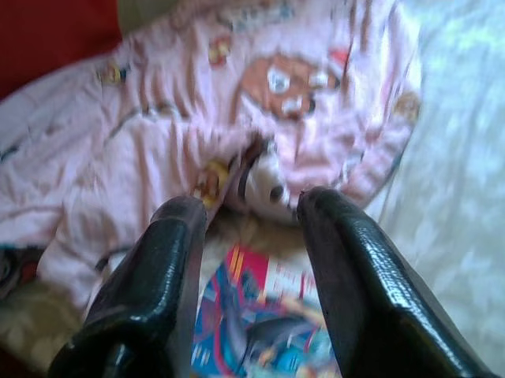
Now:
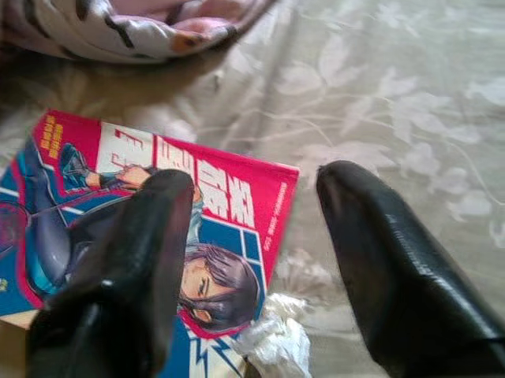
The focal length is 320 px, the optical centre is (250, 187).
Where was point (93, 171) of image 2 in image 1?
[261, 292]
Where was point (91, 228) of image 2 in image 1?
[259, 332]
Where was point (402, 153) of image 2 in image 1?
[480, 322]
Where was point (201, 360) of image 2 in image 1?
out of view
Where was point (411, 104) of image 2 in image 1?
[487, 282]
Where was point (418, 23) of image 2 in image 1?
[493, 218]
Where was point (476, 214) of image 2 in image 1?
out of view
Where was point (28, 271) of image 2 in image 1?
[220, 353]
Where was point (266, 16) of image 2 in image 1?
[377, 198]
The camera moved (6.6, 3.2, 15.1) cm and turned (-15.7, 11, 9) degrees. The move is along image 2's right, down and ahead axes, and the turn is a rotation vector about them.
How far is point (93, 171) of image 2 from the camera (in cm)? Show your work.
Match in image 1: (261, 292)
Lens distortion: small
With the camera's turn undone = (261, 292) rotated by (15.7, -11, -9) degrees = (209, 203)
Parallax in x = 209 - 93 = 116 px
Pixels from centre = 209 - 250 = -41 px
Depth = (focal length * move right - pixels from centre * move ahead) / parallax = (320 * 6.6 - (-41) * 15.1) / 116 = (2112 - (-619.1)) / 116 = 2731.1 / 116 = 23.5 cm
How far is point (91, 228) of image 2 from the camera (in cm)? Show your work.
Match in image 1: (259, 332)
Lens distortion: small
With the camera's turn undone = (259, 332) rotated by (15.7, -11, -9) degrees = (213, 238)
Parallax in x = 213 - 91 = 122 px
Pixels from centre = 213 - 250 = -37 px
Depth = (focal length * move right - pixels from centre * move ahead) / parallax = (320 * 6.6 - (-37) * 15.1) / 122 = (2112 - (-558.7)) / 122 = 2670.7 / 122 = 21.9 cm
